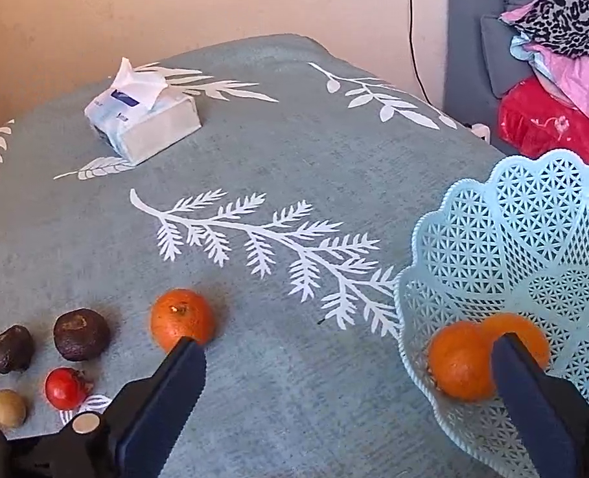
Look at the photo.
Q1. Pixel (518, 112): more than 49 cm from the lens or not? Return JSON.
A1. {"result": true}

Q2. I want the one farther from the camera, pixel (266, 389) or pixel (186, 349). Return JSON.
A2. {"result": "pixel (266, 389)"}

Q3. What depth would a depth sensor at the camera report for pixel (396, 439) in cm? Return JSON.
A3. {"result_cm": 17.9}

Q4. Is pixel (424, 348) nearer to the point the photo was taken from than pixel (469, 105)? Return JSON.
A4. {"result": true}

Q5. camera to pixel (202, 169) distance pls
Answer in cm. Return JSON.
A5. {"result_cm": 36.8}

